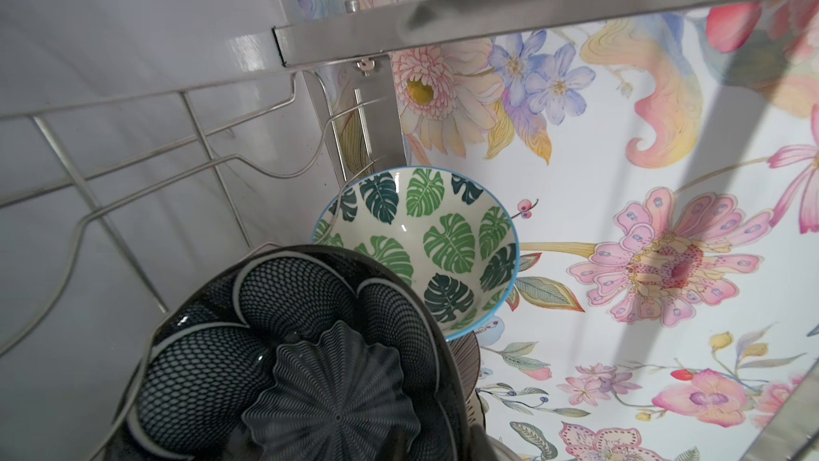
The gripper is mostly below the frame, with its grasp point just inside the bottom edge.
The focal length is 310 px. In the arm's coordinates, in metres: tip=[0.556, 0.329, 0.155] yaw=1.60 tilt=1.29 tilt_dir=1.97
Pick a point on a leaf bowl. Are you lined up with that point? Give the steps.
Leaf bowl: at (419, 217)
Where the gripper would land if it went straight down: (232, 401)
Offset right in the image ≈ 0.122 m
Offset up in the image ≈ 0.066 m
Image right, in the arm's axes = (cos(yaw), sin(yaw)) = (cos(1.60), sin(1.60)) = (-0.029, 1.000)
Image up, in the arm's axes = (-sin(yaw), cos(yaw)) = (-1.000, -0.029)
Move = offset right · image right + offset up · image up = 0.122 · (-0.029, 1.000) + 0.066 · (-1.000, -0.029) = (-0.070, 0.120) m
Goal = tip + move = (0.556, 0.329) + (-0.070, 0.120) = (0.486, 0.449) m
Length of the move = √((-0.070)² + 0.120²) = 0.139 m
Lined up (within 0.02 m)? 0.139 ≥ 0.02, so no
